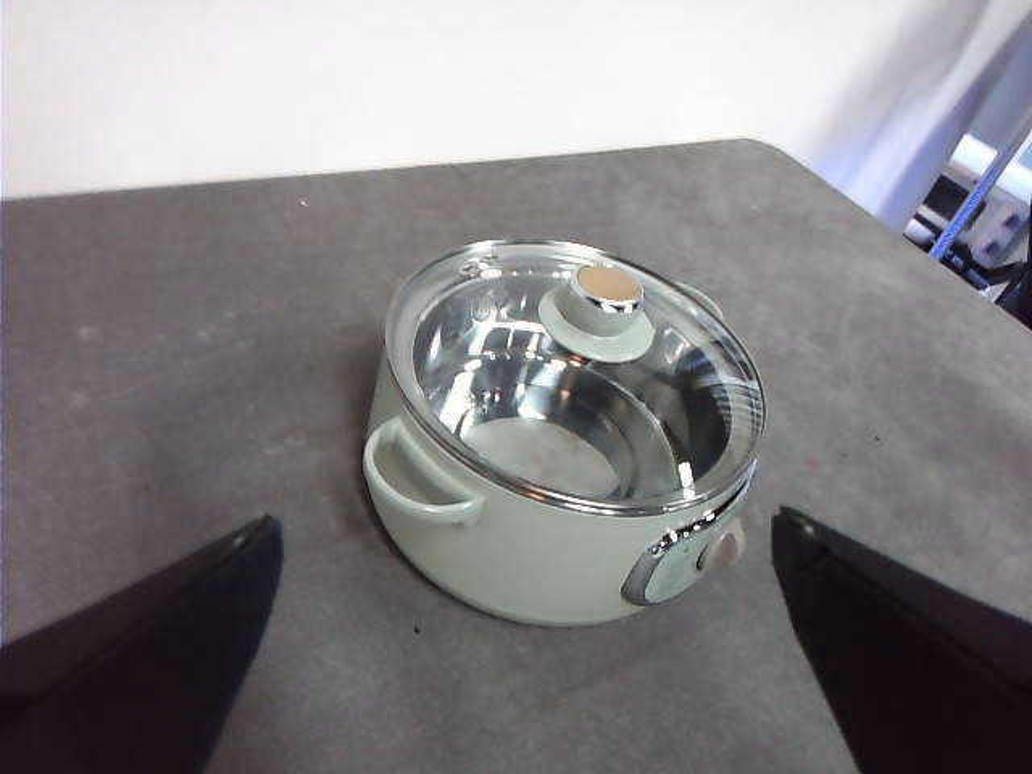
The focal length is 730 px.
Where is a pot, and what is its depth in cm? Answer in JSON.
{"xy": [532, 557], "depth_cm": 39.5}
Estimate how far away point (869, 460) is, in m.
0.65
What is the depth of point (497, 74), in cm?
84.3
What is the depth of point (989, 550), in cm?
60.4
